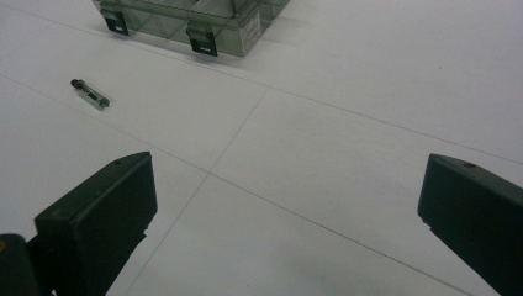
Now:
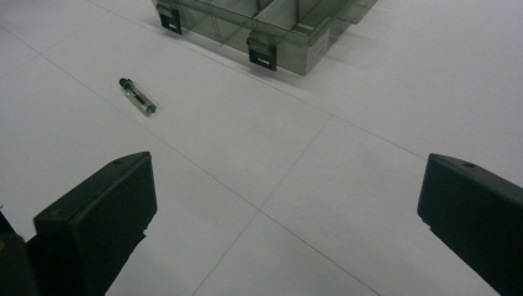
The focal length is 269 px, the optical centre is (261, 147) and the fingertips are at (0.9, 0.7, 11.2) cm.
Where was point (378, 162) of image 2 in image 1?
[309, 119]
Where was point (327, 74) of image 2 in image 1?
[263, 54]
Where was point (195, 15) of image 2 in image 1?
[138, 15]
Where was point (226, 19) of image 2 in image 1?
[165, 14]
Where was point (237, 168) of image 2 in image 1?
[188, 142]
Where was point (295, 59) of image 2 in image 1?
[231, 43]
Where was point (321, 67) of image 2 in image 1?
[258, 48]
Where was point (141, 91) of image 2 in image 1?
[93, 89]
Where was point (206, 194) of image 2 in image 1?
[161, 167]
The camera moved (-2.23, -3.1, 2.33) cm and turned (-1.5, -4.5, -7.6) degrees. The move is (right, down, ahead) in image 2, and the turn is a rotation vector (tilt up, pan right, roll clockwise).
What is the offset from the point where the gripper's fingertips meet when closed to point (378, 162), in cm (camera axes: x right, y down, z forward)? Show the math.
In image 1: (309, 119)
Lens distortion: small
Corrected for the turn = (309, 119) rotated by (1.5, 4.5, 7.6) degrees = (335, 119)
Parallax in x = 335 − 378 = -43 px
Pixels from centre = 335 − 261 = 74 px
Depth = (focal length × move right − pixels from centre × move ahead) ÷ parallax = (269 × (-2.23) − 74 × 2.33) ÷ (-43) = (-599.87 − 172.42) ÷ (-43) = -772.29 ÷ (-43) = 18.0 cm
Right of the camera = (x − centre x) × depth ÷ focal length = (378 − 261) × 18.0 ÷ 269 = 7.8 cm
Down from the camera = (y − centre y) × depth ÷ focal length = (162 − 147) × 18.0 ÷ 269 = 1.0 cm
Offset = (right, down, depth) − fingertips = (7.8, 1.0, 18.0) − (0.9, 0.7, 11.2) = (6.9, 0.3, 6.8) cm
Is that point where the fingertips would close? no
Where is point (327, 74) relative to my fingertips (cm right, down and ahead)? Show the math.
In image 1: (263, 54)
Lens distortion: small
Corrected for the turn = (263, 54) rotated by (1.5, 4.5, 7.6) degrees = (297, 48)
Parallax in x = 297 − 327 = -30 px
Pixels from centre = 297 − 261 = 36 px
Depth = (focal length × move right − pixels from centre × move ahead) ÷ parallax = (269 × (-2.23) − 36 × 2.33) ÷ (-30) = (-599.87 − 83.88) ÷ (-30) = -683.75 ÷ (-30) = 22.8 cm
Right of the camera = (x − centre x) × depth ÷ focal length = (327 − 261) × 22.8 ÷ 269 = 5.6 cm
Down from the camera = (y − centre y) × depth ÷ focal length = (74 − 147) × 22.8 ÷ 269 = -6.2 cm
Offset = (right, down, depth) − fingertips = (5.6, -6.2, 22.8) − (0.9, 0.7, 11.2) = (4.7, -6.9, 11.6) cm
Is that point where the fingertips would close? no
